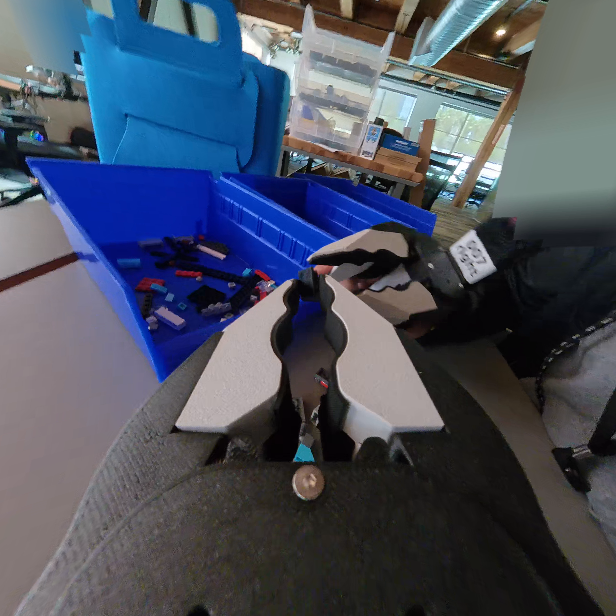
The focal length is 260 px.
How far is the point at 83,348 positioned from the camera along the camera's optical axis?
0.23m

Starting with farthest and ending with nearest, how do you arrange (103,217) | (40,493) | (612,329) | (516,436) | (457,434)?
(103,217) > (516,436) > (612,329) > (40,493) > (457,434)

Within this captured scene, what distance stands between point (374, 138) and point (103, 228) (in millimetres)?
1438

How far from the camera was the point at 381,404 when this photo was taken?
0.227 ft

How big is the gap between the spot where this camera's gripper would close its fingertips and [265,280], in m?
0.22

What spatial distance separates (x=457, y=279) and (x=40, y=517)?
326 mm

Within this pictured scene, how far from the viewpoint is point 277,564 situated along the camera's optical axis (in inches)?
1.60

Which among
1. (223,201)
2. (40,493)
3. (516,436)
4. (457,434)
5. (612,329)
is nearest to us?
(457,434)

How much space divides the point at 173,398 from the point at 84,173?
0.38 metres

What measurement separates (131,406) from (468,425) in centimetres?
22.2

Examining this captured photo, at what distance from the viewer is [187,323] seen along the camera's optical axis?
10.84 inches

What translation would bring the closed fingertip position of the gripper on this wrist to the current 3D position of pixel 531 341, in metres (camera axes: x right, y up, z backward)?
(0.276, -0.057, -0.168)

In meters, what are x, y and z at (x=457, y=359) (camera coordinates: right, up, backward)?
(0.197, -0.068, -0.340)

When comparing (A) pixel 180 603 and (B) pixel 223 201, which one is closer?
(A) pixel 180 603

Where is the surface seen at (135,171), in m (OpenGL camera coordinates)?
(-0.228, 0.180, -0.341)

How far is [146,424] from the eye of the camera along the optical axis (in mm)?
64

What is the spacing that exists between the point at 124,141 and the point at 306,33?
132.9 centimetres

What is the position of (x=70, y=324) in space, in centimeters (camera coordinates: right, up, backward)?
(-22.1, -1.6, -24.1)

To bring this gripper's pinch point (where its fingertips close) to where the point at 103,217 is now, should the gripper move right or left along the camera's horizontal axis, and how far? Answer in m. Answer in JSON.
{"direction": "left", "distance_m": 0.271}

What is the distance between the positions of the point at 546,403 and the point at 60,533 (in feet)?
1.37

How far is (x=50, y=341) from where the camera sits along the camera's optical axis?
22.2 cm

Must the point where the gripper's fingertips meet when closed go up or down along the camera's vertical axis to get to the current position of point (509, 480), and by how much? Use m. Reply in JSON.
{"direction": "down", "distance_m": 0.052}

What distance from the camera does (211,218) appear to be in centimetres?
43.8

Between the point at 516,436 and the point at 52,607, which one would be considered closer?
the point at 52,607

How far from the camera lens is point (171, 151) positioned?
1.510 feet

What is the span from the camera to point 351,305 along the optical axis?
0.356ft

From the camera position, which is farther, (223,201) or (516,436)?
(223,201)
